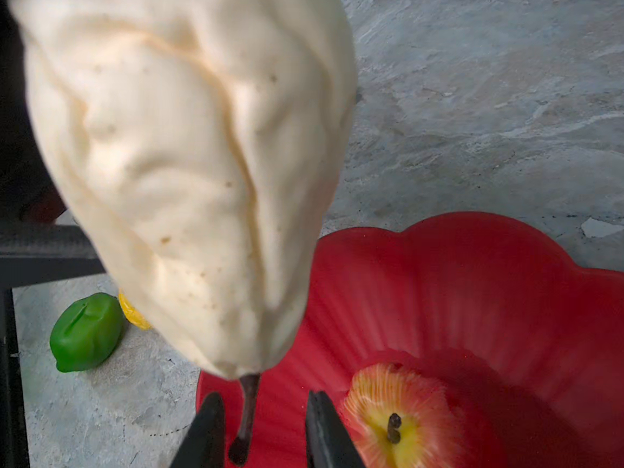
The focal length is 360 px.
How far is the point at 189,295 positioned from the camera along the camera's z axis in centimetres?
6.4

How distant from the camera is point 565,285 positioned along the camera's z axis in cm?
20.3

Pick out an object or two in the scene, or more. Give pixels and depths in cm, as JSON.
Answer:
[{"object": "beige pear", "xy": [196, 152], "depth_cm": 5.2}]

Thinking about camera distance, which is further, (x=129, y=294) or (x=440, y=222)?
(x=440, y=222)

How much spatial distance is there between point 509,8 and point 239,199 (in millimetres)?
526

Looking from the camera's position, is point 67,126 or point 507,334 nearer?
point 67,126

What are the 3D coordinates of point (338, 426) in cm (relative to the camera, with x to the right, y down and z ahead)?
(0.5, 3.8, 8.4)

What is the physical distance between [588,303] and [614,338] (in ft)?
0.052

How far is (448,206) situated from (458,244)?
0.083 meters

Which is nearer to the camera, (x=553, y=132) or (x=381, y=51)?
(x=553, y=132)

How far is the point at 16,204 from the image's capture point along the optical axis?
8.7cm

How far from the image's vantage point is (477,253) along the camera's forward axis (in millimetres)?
229

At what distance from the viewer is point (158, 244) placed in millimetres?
60

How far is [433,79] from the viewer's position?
1.368ft

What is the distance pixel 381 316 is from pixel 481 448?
10.0cm

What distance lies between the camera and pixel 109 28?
4.6 centimetres

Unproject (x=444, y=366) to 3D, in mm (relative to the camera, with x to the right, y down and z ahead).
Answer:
(76, 72, 236)

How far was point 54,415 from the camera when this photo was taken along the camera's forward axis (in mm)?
304
